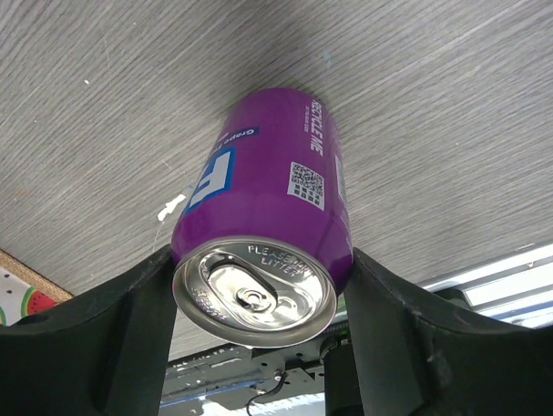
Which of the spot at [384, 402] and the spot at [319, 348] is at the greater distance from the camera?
The spot at [319, 348]
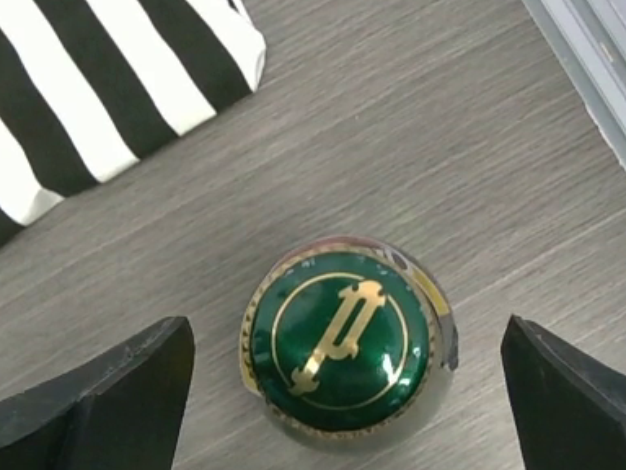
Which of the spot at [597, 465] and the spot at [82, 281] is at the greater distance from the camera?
The spot at [82, 281]
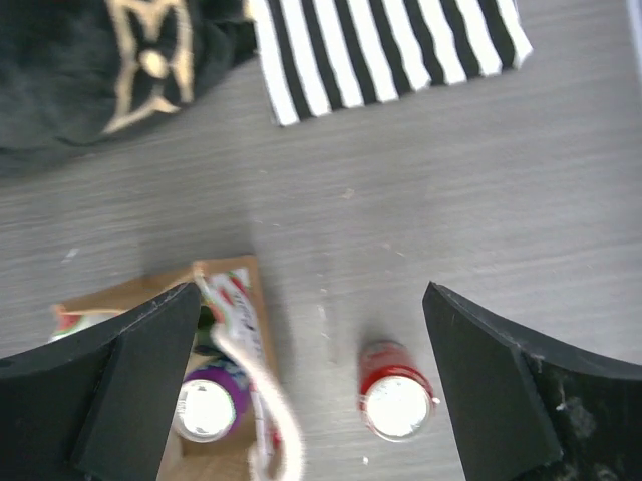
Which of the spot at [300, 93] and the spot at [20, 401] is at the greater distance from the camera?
The spot at [300, 93]
